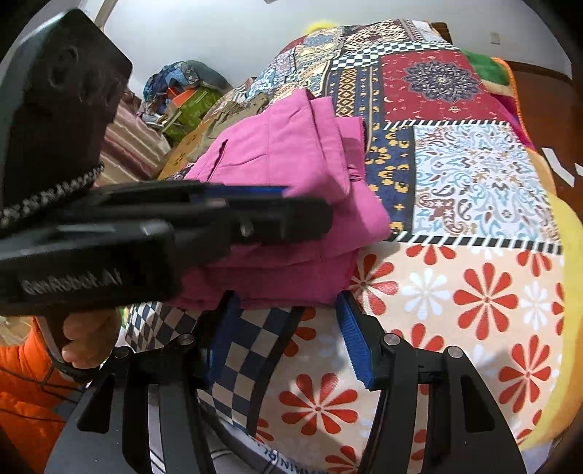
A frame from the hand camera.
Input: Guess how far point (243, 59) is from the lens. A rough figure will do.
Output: about 129 cm
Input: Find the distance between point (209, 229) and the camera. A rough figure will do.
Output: about 6 cm
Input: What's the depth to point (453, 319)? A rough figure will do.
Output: about 9 cm
